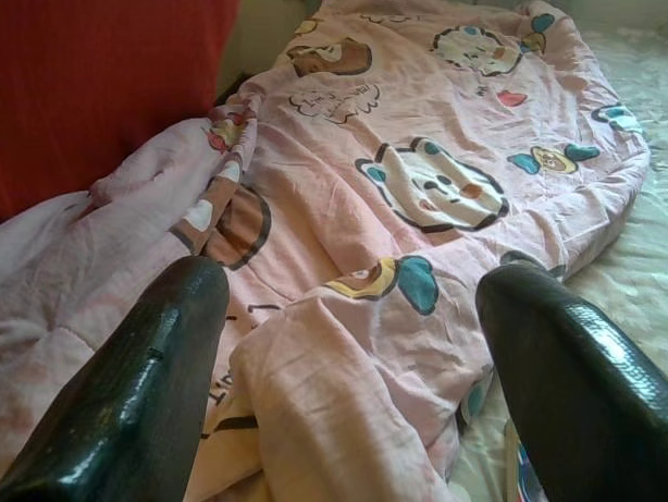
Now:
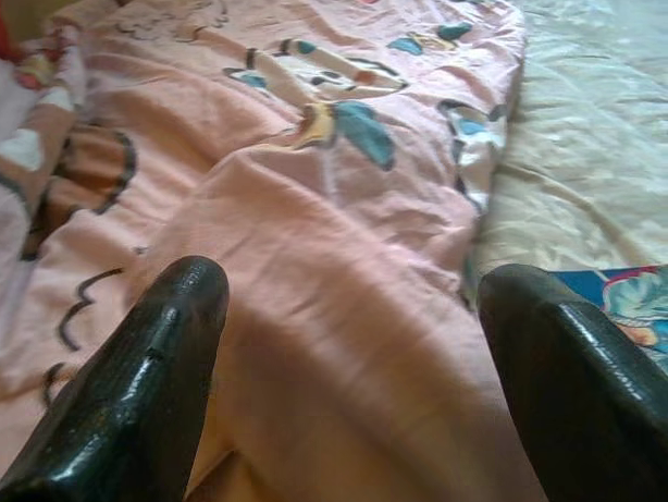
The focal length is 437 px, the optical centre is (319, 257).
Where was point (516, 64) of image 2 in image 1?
[606, 221]
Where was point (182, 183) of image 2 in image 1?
[294, 260]
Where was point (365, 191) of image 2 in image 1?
[402, 328]
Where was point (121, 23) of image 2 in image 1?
[294, 96]
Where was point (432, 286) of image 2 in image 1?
[405, 421]
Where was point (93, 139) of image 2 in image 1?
[245, 206]
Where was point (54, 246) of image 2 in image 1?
hidden
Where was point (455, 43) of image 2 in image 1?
[577, 165]
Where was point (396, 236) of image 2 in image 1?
[414, 366]
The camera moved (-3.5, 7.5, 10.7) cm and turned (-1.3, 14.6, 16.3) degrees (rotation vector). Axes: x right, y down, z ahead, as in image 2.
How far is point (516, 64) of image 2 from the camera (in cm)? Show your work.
Same point in image 1: (606, 221)
Lens distortion: small
With the camera's turn undone = (606, 221) rotated by (1.3, -14.6, -16.3) degrees = (449, 160)
Shift in y = 160 - 64 = 96 px
Pixels from centre = 160 - 257 = -97 px
Depth = (focal length * move down - pixels from centre * move ahead) / shift = (437 * 7.5 - (-97) * 10.7) / 96 = (3277.5 - (-1037.9)) / 96 = 4315.4 / 96 = 45.0 cm
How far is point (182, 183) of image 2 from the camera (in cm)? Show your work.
Same point in image 1: (294, 260)
Lens distortion: small
With the camera's turn undone = (294, 260) rotated by (1.3, -14.6, -16.3) degrees = (180, 274)
Shift in y = 274 - 183 = 91 px
Pixels from centre = 274 - 257 = 17 px
Depth = (focal length * move down - pixels from centre * move ahead) / shift = (437 * 7.5 - 17 * 10.7) / 91 = (3277.5 - 181.9) / 91 = 3095.6 / 91 = 34.0 cm
